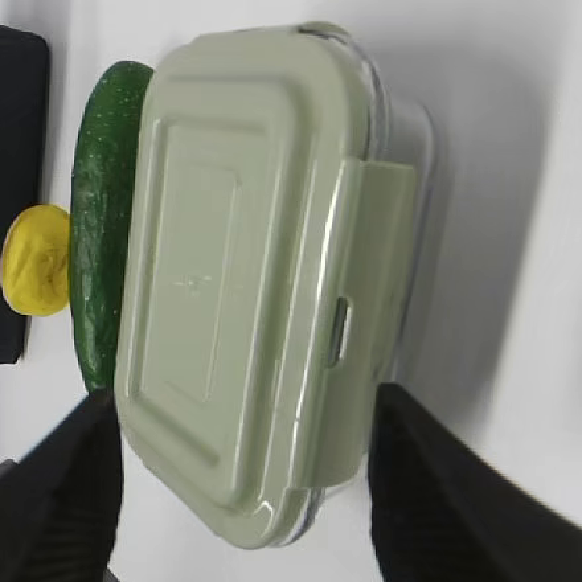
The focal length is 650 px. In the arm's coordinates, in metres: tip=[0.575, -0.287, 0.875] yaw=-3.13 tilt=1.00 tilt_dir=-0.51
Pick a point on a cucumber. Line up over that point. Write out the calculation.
Cucumber: pixel (106, 146)
Going straight down, the gripper lands at: (516, 383)
Error right in the picture ~ -0.178 m
Error up in the picture ~ 0.094 m
Picture right, in the arm's axes = (cos(yaw), sin(yaw)) = (cos(-3.13), sin(-3.13)) = (-1.000, -0.012)
Picture up, in the arm's axes = (-sin(yaw), cos(yaw)) = (0.012, -1.000)
Move = error right * picture right + error up * picture up = -0.178 * (-1.000, -0.012) + 0.094 * (0.012, -1.000) = (0.179, -0.092) m
New position = tip + move = (0.575, -0.287) + (0.179, -0.092) = (0.754, -0.379) m
Distance to move = sqrt(0.179**2 + (-0.092)**2) = 0.201 m
Lined up to begin with (within 0.02 m)? 0.201 >= 0.02, so no
